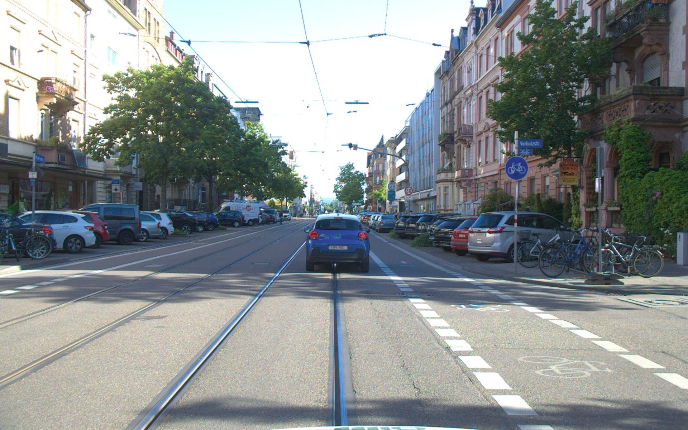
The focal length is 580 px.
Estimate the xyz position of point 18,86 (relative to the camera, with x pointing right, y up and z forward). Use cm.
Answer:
(-1792, 647, 3129)

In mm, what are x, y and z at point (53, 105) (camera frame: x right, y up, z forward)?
(-17299, 5916, 33753)

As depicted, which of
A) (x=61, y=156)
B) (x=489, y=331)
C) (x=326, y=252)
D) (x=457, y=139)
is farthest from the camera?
(x=457, y=139)

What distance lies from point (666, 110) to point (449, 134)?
40.8 m

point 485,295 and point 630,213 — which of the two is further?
point 630,213

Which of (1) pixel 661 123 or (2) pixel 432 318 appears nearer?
(2) pixel 432 318

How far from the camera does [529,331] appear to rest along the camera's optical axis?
25.2 feet

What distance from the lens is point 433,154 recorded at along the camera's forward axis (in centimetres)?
7510

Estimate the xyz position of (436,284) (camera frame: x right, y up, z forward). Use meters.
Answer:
(1.90, -1.53, 12.67)

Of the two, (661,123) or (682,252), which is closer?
(682,252)

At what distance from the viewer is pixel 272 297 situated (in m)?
10.6

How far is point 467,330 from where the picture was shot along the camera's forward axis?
7.70 metres

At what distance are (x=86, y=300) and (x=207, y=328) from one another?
3571 mm

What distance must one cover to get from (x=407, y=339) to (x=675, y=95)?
18.4 m

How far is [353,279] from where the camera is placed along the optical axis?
44.4 ft

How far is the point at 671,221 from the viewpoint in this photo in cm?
1819

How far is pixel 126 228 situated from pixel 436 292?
63.2 feet

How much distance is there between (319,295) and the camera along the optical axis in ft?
36.1

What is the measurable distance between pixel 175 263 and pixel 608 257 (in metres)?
12.1

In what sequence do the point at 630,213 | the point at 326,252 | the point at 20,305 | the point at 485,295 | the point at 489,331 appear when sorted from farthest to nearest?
1. the point at 630,213
2. the point at 326,252
3. the point at 485,295
4. the point at 20,305
5. the point at 489,331

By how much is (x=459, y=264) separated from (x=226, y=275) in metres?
7.94

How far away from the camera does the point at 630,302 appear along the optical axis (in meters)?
10.4

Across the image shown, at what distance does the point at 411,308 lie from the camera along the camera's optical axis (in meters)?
9.33
